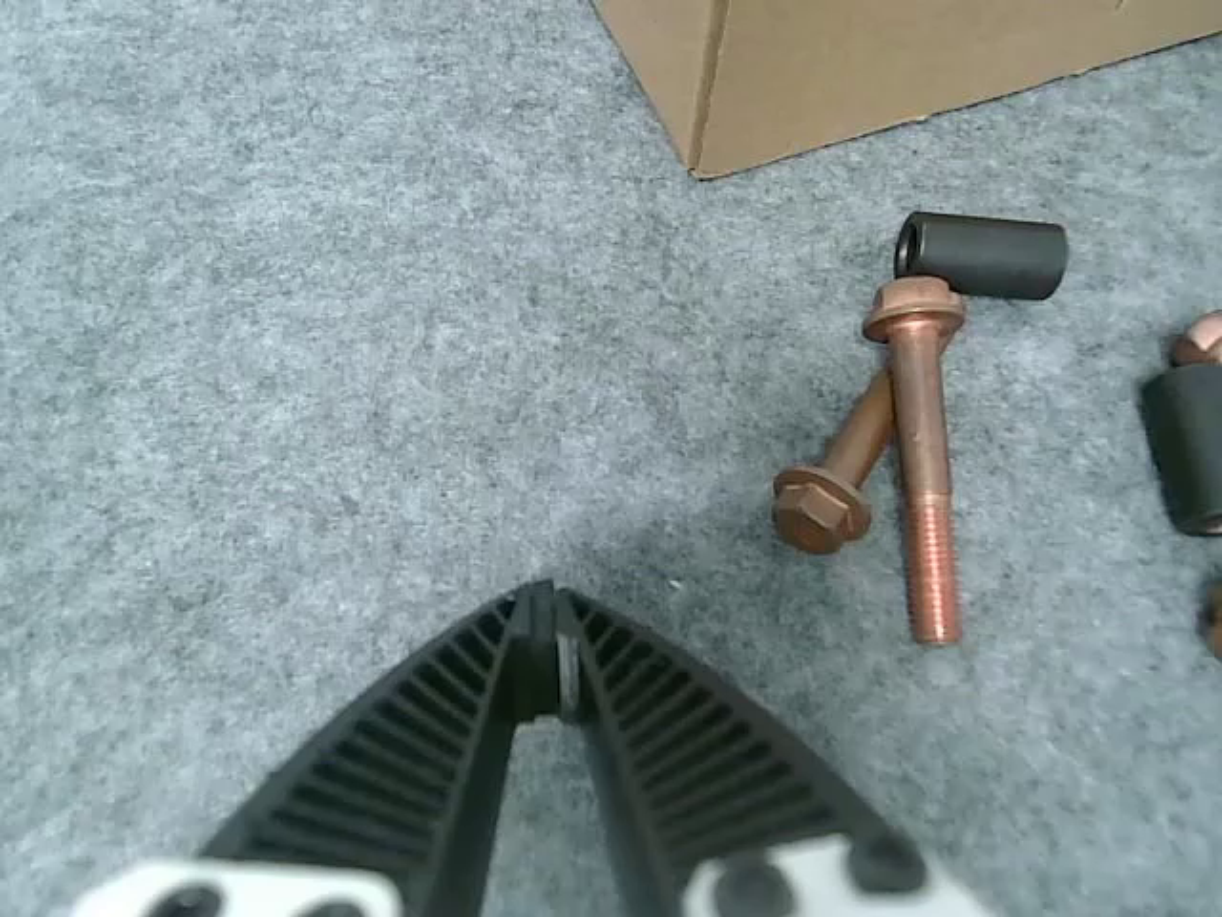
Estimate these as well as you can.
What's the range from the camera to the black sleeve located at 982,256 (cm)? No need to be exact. Looks like 20 cm.
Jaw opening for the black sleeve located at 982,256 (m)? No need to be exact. Around 0.02 m, I'd say.
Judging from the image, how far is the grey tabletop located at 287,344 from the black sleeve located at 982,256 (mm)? Close to 160 mm.
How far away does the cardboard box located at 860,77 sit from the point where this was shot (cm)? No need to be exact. Close to 20 cm.
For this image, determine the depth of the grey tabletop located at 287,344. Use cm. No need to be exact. Close to 20 cm.
